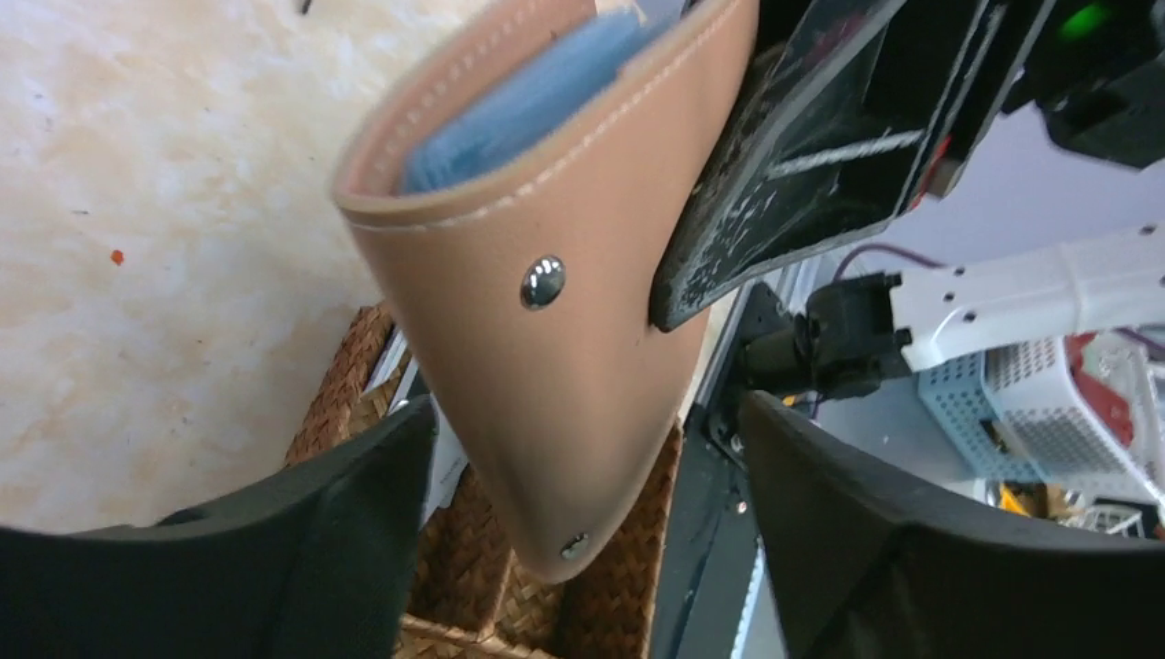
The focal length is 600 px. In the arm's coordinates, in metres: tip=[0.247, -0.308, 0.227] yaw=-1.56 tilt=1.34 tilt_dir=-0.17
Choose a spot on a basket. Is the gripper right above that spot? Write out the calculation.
Basket: at (482, 614)
Where the gripper would land: (592, 406)
Error right in the picture ≈ 0.052 m, after correcting for the viewing angle (in raw pixels, the point is left of the landing spot)
Error up in the picture ≈ -0.054 m
Picture right, in the arm's axes = (cos(yaw), sin(yaw)) = (cos(-1.56), sin(-1.56)) = (0.011, -1.000)
Picture up, in the arm's axes = (-sin(yaw), cos(yaw)) = (1.000, 0.011)
Move = error right × picture right + error up × picture up = 0.052 × (0.011, -1.000) + (-0.054) × (1.000, 0.011) = (-0.053, -0.053) m
Target = tip + move = (0.247, -0.308) + (-0.053, -0.053) = (0.194, -0.361) m
Distance to move = √((-0.053)² + (-0.053)²) = 0.075 m
Lined up (within 0.02 m)? 0.075 ≥ 0.02, so no
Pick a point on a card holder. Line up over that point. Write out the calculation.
Card holder: at (515, 254)
Where the gripper would land: (592, 406)
Error right in the picture ≈ -0.060 m
Error up in the picture ≈ -0.007 m, after correcting for the viewing angle (in raw pixels, the point is above the landing spot)
Picture right, in the arm's axes = (cos(yaw), sin(yaw)) = (cos(-1.56), sin(-1.56)) = (0.011, -1.000)
Picture up, in the arm's axes = (-sin(yaw), cos(yaw)) = (1.000, 0.011)
Move = error right × picture right + error up × picture up = -0.060 × (0.011, -1.000) + (-0.007) × (1.000, 0.011) = (-0.008, 0.060) m
Target = tip + move = (0.247, -0.308) + (-0.008, 0.060) = (0.239, -0.248) m
Distance to move = √((-0.008)² + 0.060²) = 0.061 m
Lined up to begin with (within 0.02 m)? 0.061 ≥ 0.02, so no
